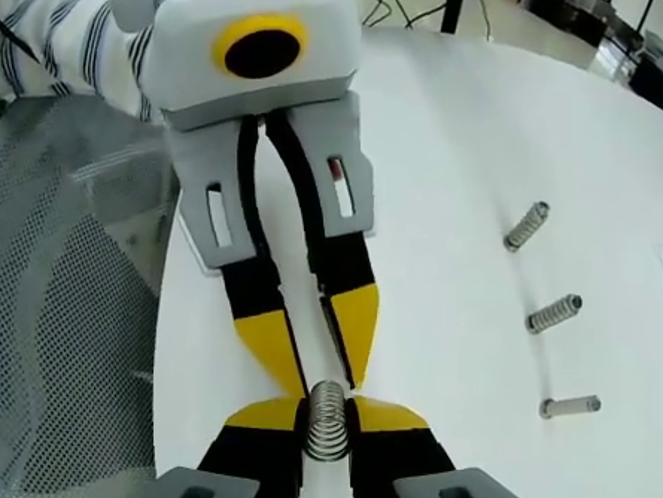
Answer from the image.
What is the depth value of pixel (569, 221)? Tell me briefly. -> Depth: 0.261 meters.
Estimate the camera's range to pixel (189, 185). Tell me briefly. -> That's 0.117 meters.
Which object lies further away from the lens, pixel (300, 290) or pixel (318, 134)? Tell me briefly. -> I think pixel (300, 290).
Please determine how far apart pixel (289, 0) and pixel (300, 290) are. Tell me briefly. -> ~0.192 meters
